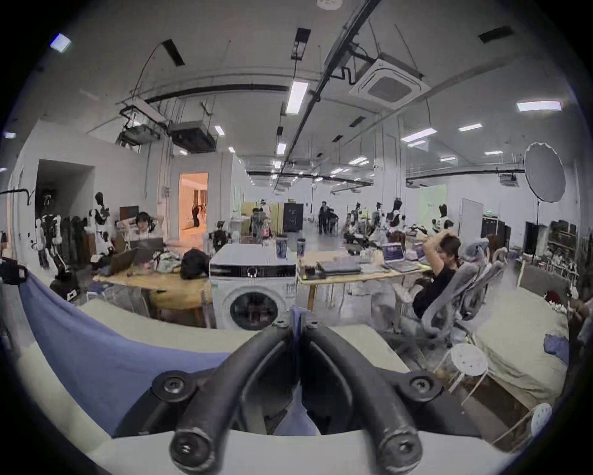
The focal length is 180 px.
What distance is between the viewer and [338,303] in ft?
7.389

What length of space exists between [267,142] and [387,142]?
5436mm

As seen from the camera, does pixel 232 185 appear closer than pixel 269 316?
No

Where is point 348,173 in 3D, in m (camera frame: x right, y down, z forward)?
(2.494, -3.028, 7.764)

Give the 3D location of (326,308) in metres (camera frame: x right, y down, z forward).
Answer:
(0.387, 0.918, 2.134)

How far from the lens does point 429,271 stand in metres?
1.328

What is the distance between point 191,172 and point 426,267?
657.6 centimetres

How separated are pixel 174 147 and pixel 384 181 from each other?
7579 mm

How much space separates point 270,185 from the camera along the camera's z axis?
26.163 feet

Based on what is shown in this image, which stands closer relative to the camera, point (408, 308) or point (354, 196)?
point (408, 308)

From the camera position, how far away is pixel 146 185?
4.145 meters

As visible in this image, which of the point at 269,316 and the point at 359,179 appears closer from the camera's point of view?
the point at 269,316

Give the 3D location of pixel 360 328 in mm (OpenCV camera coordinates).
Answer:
(370, 521, 883)

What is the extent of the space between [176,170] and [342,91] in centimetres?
613.8

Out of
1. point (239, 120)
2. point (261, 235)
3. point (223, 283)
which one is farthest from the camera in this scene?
point (239, 120)

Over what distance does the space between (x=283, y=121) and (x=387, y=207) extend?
551.7cm

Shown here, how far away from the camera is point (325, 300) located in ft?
7.717

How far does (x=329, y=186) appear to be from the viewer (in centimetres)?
800.3

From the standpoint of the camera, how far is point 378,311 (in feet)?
4.531

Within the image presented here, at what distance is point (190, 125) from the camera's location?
356.3 cm

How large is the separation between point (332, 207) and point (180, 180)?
6327 millimetres

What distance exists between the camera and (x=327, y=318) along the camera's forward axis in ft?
6.336

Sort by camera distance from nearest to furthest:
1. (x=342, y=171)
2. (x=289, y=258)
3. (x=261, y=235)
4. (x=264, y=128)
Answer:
(x=289, y=258) → (x=261, y=235) → (x=264, y=128) → (x=342, y=171)
